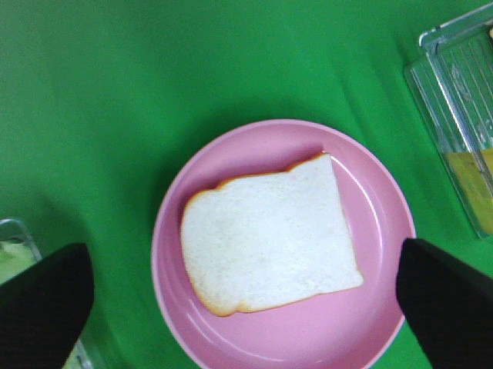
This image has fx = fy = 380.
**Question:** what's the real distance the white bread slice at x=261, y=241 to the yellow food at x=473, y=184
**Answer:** They're about 19.0 centimetres apart.

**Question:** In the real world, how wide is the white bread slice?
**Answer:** 12.9 centimetres or so.

